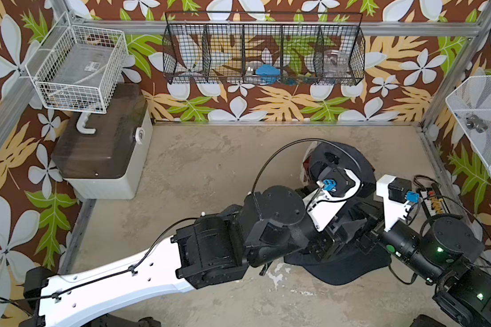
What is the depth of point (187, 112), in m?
1.24
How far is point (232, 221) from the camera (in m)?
0.45
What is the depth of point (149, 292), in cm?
40.7
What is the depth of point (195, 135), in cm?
120.6
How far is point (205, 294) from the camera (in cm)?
85.2
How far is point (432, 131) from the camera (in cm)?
126.2
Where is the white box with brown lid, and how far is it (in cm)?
(98, 155), 93.6 cm
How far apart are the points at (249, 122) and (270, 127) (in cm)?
9.1
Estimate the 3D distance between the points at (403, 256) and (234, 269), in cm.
30.9
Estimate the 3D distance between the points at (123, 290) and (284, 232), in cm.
21.1
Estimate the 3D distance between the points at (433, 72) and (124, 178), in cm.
104.7
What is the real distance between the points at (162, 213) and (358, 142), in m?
0.72
